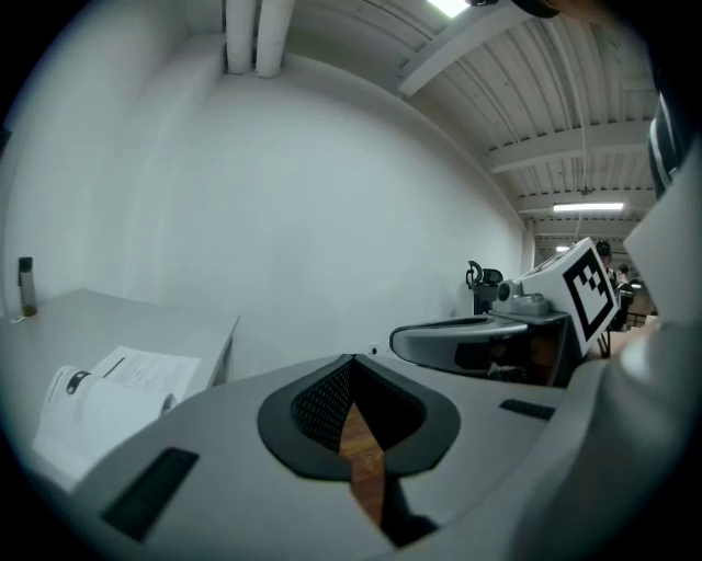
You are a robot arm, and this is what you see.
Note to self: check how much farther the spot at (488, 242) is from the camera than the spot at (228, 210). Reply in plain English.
Looks like 120.1cm.
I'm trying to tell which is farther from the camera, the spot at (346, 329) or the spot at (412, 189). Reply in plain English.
The spot at (412, 189), I'd say.
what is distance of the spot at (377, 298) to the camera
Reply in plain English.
Roughly 122.6cm.
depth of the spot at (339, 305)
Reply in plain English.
109.4cm from the camera.
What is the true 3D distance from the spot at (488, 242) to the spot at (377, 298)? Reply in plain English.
Around 205.5cm.
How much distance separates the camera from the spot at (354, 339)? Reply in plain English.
Roughly 115.6cm from the viewpoint.
